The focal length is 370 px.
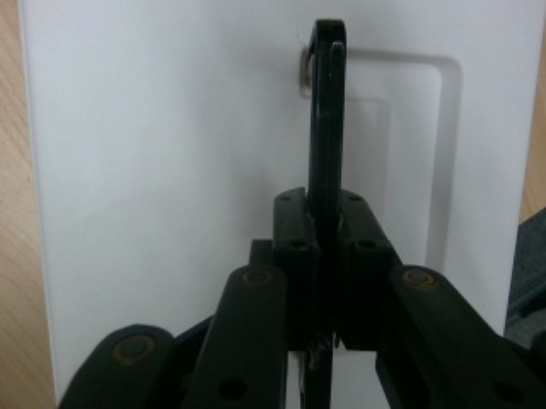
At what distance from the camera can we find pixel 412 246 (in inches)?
8.41

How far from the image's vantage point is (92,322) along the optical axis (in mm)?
196

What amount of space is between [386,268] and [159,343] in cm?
4.7

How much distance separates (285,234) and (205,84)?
123 mm

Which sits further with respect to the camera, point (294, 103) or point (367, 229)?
point (294, 103)

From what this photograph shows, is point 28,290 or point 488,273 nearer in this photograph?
point 28,290

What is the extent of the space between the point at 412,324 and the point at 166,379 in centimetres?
4.1

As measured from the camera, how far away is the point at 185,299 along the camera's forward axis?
19.9 cm

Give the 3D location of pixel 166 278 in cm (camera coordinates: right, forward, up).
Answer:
(-5.6, 19.6, -3.9)

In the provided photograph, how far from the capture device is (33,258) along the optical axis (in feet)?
0.607

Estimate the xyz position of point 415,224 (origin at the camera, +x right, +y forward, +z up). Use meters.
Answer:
(0.082, 0.212, -0.011)

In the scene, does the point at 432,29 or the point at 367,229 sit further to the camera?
the point at 432,29

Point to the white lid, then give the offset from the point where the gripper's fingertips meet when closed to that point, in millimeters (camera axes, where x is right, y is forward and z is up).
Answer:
(157, 154), offset (-68, 74, 32)

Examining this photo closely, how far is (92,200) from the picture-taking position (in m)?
0.186

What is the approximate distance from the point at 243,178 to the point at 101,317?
0.344 feet

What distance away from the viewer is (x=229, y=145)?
0.617 ft

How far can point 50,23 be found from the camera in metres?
0.170

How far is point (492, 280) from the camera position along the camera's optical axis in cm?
21.6
